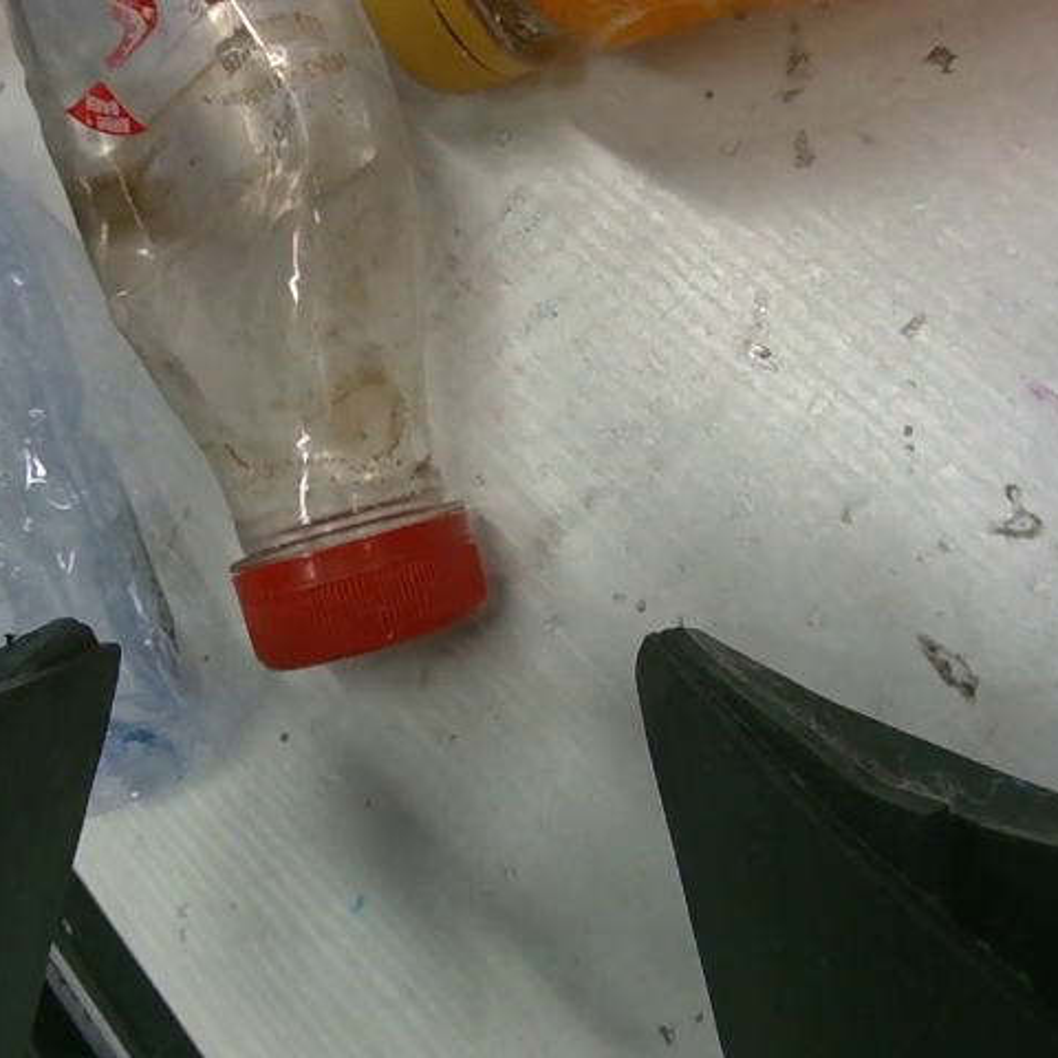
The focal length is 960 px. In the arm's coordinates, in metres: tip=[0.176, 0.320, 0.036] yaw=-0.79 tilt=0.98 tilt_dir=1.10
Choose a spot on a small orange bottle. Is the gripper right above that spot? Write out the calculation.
Small orange bottle: at (466, 45)
Going straight down, the gripper lands at: (372, 644)
Error right in the picture ≈ 0.017 m
Error up in the picture ≈ 0.092 m
Picture right, in the arm's axes = (cos(yaw), sin(yaw)) = (cos(-0.79), sin(-0.79)) = (0.704, -0.710)
Picture up, in the arm's axes = (-sin(yaw), cos(yaw)) = (0.710, 0.704)
Move = error right × picture right + error up × picture up = 0.017 × (0.704, -0.710) + 0.092 × (0.710, 0.704) = (0.077, 0.053) m
Target = tip + move = (0.176, 0.320) + (0.077, 0.053) = (0.253, 0.373) m
Length of the move = √(0.077² + 0.053²) = 0.093 m
Lined up (within 0.02 m)? 0.093 ≥ 0.02, so no
